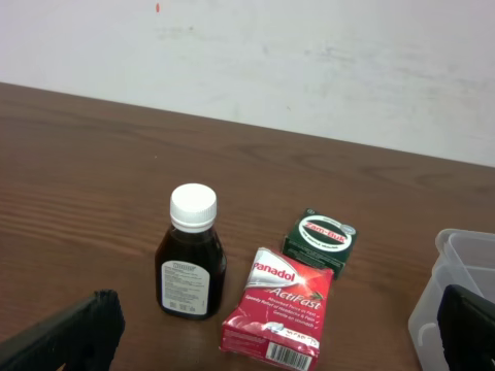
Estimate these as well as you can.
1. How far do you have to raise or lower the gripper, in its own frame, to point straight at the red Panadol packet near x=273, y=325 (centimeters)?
Down 12.1 centimeters
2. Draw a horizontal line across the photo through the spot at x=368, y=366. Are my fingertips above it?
Yes
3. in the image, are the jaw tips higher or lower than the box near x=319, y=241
Lower
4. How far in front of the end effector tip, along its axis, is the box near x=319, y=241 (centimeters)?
20.3 centimeters
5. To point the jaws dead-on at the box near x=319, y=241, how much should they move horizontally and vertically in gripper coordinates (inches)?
Right 1.8 inches, then down 4.8 inches
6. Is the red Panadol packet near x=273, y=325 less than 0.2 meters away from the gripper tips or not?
Yes
